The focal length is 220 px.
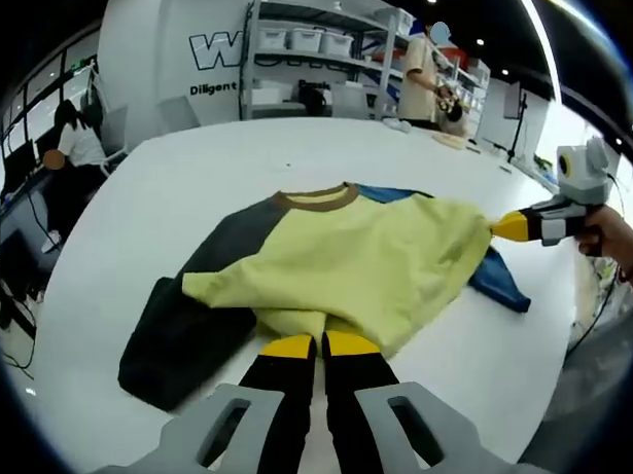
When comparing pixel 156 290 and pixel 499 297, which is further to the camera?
pixel 499 297

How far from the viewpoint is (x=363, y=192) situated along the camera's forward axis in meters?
0.349

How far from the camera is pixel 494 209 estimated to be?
1.319ft

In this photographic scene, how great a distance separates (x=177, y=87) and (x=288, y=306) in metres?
2.595

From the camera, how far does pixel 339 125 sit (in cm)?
82.6

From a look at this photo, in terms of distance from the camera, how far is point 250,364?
5.61 inches

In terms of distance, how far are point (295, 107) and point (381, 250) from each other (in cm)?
204.9

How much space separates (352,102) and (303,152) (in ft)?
5.832

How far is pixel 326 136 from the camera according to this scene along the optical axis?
657 millimetres

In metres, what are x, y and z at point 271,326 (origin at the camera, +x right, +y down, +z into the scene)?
(-0.030, 0.060, 0.136)

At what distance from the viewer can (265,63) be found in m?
1.835

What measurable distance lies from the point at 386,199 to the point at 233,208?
0.238 metres

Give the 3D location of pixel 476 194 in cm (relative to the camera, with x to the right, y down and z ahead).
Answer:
(41.1, -10.9, 44.6)

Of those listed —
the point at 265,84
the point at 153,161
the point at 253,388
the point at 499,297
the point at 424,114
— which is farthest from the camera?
the point at 265,84

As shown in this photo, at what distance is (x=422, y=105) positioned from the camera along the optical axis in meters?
1.166

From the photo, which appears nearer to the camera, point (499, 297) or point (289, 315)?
point (289, 315)

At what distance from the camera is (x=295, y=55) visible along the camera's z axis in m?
1.471

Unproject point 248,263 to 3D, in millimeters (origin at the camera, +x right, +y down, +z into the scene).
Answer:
(-48, 19, 150)

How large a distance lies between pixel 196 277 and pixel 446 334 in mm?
231

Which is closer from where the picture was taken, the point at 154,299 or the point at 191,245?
the point at 154,299

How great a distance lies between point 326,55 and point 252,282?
7.450 ft

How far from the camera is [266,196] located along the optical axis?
0.325 m

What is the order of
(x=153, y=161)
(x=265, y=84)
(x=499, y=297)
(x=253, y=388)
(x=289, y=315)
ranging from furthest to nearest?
(x=265, y=84)
(x=153, y=161)
(x=499, y=297)
(x=289, y=315)
(x=253, y=388)
